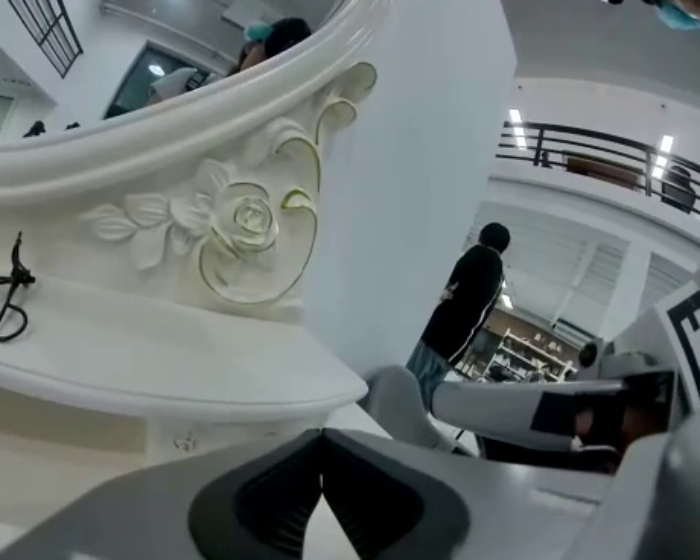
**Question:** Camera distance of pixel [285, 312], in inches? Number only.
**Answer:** 10.5

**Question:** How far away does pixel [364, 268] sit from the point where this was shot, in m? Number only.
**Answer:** 0.390

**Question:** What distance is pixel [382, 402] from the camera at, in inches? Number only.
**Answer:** 18.1

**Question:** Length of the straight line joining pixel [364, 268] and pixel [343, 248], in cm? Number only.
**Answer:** 6.3

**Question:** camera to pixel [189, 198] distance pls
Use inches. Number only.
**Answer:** 6.5

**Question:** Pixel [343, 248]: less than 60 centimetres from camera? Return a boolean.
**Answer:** true

